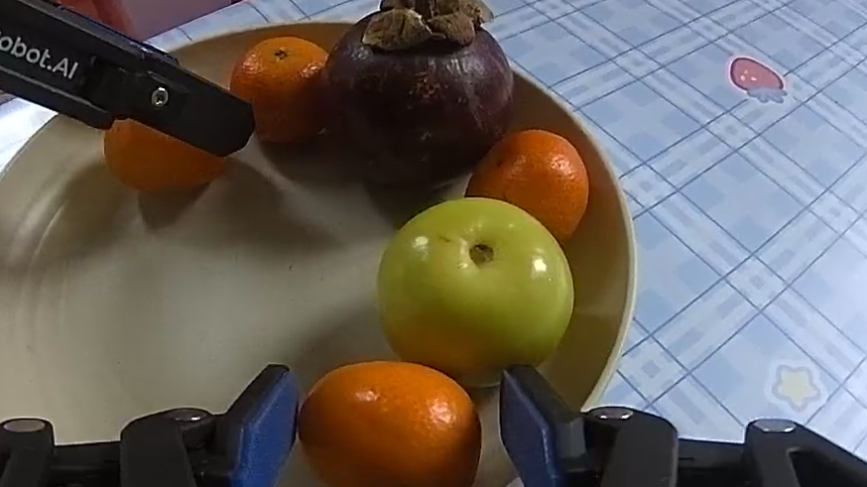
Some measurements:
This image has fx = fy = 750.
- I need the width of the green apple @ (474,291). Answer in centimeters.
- About 4.4 centimeters, judging by the image.
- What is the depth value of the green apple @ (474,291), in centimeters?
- 15.7 centimeters, roughly.
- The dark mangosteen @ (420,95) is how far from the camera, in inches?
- The depth is 7.9 inches.
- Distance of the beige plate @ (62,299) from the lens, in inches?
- Looks like 8.0 inches.
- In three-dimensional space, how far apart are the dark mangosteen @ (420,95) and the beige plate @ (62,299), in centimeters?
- Close to 11.9 centimeters.
